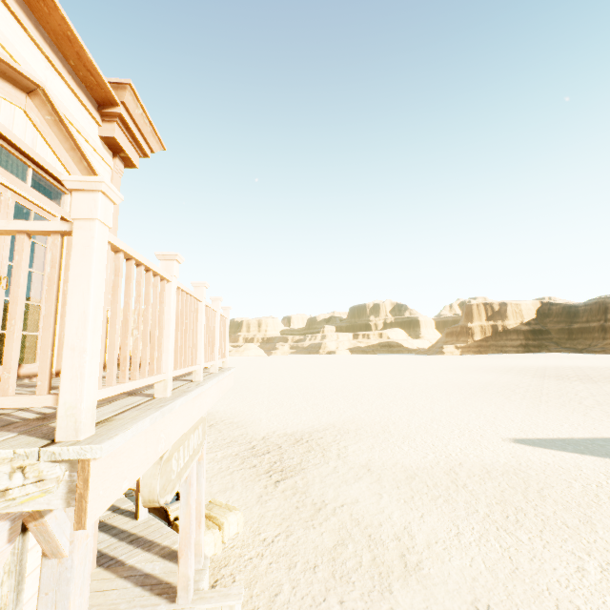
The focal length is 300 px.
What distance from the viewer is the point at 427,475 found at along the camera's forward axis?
8.84 m

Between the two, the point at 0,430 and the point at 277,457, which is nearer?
the point at 0,430

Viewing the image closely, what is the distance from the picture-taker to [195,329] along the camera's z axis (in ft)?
10.3

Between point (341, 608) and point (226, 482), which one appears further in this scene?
point (226, 482)

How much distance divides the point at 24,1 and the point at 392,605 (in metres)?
8.98

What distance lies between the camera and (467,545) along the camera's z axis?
18.8ft

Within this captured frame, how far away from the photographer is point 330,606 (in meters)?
4.45

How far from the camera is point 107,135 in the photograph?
4.94 metres

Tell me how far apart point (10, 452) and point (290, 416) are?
1637cm

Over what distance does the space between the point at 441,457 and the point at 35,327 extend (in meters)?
11.3

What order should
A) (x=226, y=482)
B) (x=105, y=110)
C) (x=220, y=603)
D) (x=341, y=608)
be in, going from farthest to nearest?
(x=226, y=482)
(x=105, y=110)
(x=341, y=608)
(x=220, y=603)

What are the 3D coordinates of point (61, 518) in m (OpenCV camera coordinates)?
(-1.29, 1.13, 1.62)

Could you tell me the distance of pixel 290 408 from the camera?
1873 centimetres

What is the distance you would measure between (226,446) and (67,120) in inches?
434

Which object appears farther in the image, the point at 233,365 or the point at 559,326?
the point at 559,326

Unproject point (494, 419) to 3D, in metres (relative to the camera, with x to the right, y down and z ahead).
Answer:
(9.28, 5.63, 14.95)

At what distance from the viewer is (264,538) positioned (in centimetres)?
609

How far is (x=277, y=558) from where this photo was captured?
5.50 metres

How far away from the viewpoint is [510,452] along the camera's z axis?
34.5 feet

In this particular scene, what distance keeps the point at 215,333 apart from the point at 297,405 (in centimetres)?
1653

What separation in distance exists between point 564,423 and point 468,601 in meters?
13.5

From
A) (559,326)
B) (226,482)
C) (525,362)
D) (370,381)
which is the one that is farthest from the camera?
(559,326)

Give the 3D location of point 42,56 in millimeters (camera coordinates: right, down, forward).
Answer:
(-3208, -3034, 3727)
